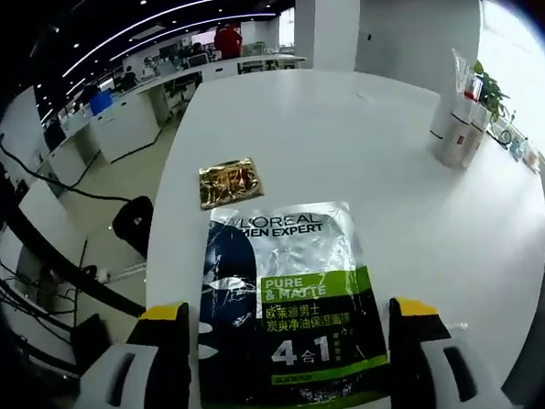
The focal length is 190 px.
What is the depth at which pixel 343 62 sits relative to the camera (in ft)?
6.815

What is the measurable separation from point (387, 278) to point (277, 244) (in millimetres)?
88

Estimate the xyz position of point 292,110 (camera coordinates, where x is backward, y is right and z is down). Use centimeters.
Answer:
(-33.1, 3.5, -17.6)

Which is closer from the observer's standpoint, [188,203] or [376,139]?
[188,203]

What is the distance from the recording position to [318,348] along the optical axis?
0.283 feet

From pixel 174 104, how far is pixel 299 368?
3.659m

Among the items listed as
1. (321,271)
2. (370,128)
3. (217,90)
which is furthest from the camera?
(217,90)

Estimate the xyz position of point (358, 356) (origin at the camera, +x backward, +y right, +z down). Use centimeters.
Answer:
(-7.9, 4.9, 8.9)

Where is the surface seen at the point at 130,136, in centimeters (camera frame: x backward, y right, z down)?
(-182.1, -177.6, -86.9)

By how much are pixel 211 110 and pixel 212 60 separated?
4083 mm

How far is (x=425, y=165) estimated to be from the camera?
8.08 inches

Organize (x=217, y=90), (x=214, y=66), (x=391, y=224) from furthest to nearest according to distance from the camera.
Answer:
(x=214, y=66)
(x=217, y=90)
(x=391, y=224)

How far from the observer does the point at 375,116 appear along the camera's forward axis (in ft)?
1.048

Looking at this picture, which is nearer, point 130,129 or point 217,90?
point 217,90

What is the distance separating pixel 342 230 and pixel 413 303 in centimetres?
8.4

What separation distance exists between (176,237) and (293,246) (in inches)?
4.00

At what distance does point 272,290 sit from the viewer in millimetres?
115

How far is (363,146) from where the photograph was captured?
23.4 centimetres

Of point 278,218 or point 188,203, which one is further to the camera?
point 188,203

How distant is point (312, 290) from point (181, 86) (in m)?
3.593

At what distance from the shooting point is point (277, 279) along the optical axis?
120 millimetres

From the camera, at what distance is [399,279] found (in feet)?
0.368

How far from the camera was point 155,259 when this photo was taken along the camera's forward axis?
0.457 feet
